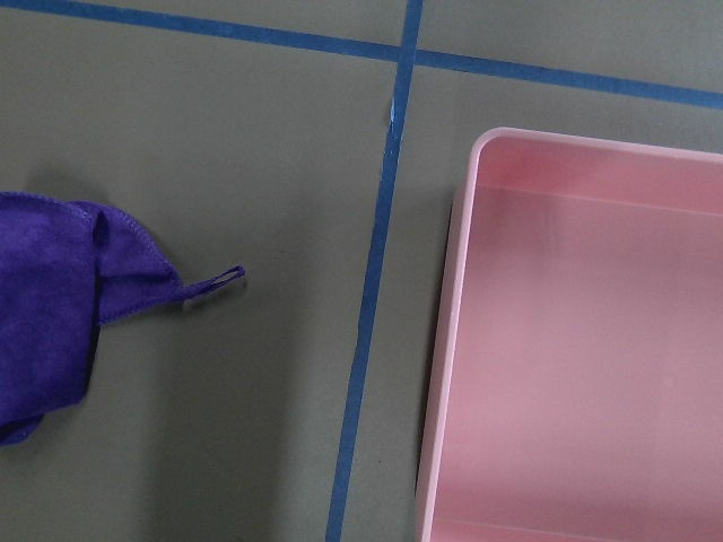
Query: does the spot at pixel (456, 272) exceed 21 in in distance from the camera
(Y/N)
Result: N.
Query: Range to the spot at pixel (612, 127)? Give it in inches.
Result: 13.6 in.
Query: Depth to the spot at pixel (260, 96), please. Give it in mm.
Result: 348 mm.
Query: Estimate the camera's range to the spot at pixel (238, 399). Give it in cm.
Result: 35.1 cm.
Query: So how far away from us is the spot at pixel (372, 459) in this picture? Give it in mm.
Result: 350 mm.
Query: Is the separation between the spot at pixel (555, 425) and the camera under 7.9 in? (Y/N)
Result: N.
